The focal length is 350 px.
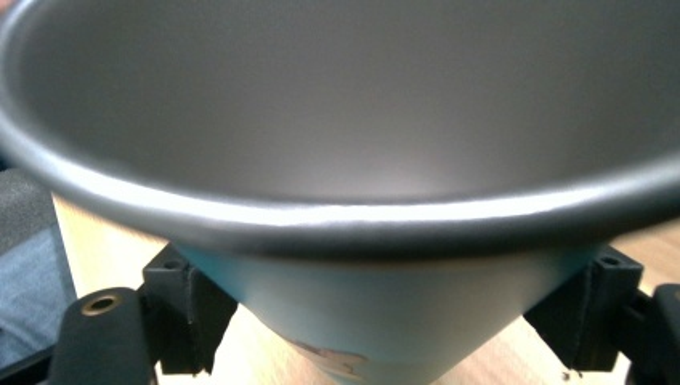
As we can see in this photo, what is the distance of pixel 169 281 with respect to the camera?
65 mm

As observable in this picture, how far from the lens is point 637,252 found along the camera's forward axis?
0.162m

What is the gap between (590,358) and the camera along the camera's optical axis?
0.227 ft

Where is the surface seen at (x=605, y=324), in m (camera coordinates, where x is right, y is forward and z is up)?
(0.052, 0.067, -0.026)

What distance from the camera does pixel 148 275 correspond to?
0.065 m

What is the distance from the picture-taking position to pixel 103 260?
0.636 feet

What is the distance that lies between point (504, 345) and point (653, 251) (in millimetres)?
89

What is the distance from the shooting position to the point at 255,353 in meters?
0.151

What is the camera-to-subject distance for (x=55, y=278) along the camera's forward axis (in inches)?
11.72

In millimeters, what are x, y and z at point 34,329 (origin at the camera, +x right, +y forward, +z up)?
(-235, 267, -106)

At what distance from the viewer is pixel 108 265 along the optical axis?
0.628ft

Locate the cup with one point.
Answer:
(345,161)
